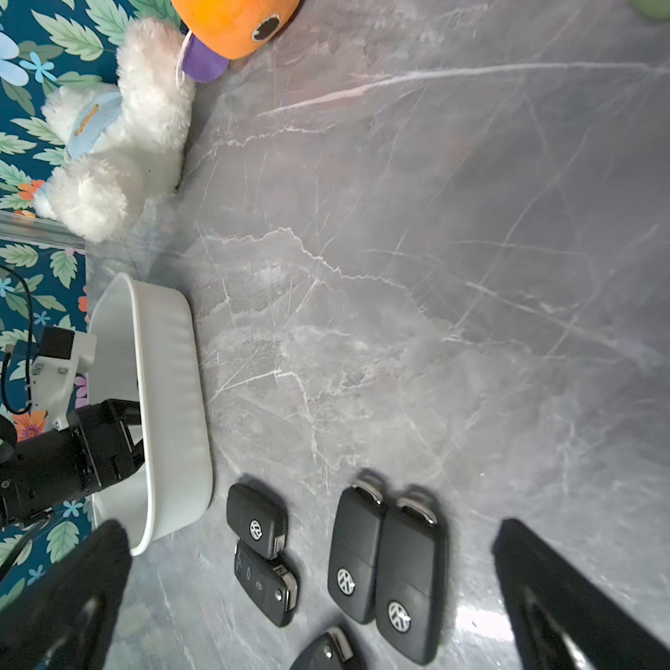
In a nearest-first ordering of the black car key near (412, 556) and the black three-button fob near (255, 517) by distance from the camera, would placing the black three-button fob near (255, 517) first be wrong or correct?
wrong
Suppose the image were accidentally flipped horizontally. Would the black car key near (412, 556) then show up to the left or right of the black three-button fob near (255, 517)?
left
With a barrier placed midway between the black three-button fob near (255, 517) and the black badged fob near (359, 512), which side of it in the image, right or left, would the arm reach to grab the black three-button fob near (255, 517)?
left
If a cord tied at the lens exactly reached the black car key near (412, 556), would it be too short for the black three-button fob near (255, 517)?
yes
